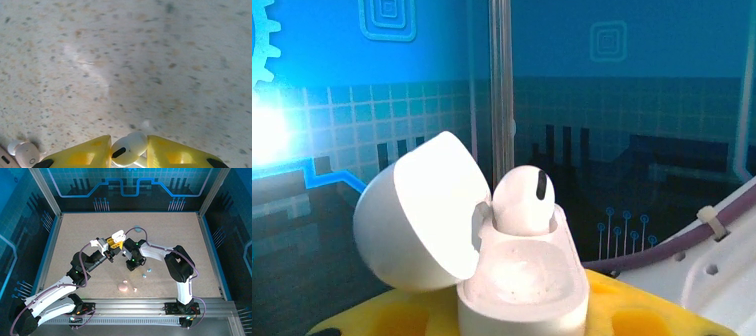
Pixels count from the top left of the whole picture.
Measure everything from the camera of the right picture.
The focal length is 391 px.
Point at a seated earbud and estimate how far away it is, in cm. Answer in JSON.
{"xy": [525, 199], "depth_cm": 8.1}
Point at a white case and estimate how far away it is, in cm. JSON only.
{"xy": [521, 310], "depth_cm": 5.5}
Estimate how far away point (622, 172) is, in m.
0.777
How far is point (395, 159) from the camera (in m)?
0.722
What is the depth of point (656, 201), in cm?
74.4
